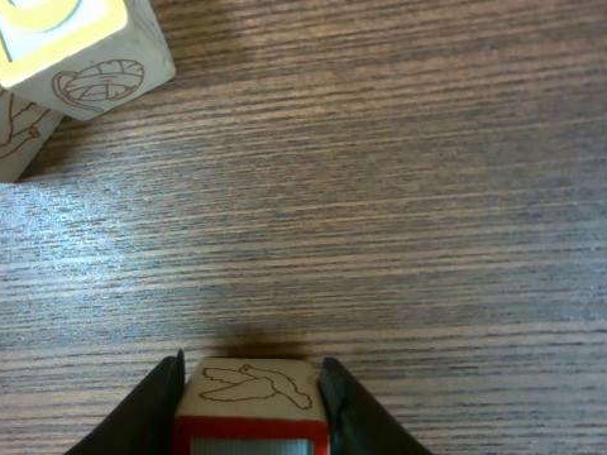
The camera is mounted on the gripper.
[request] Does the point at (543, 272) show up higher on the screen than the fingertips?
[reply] yes
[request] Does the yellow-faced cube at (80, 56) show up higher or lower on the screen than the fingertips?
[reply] higher
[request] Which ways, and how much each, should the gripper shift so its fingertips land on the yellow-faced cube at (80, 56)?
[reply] 1.3 inches left, then 2.7 inches up, then 0.6 inches forward
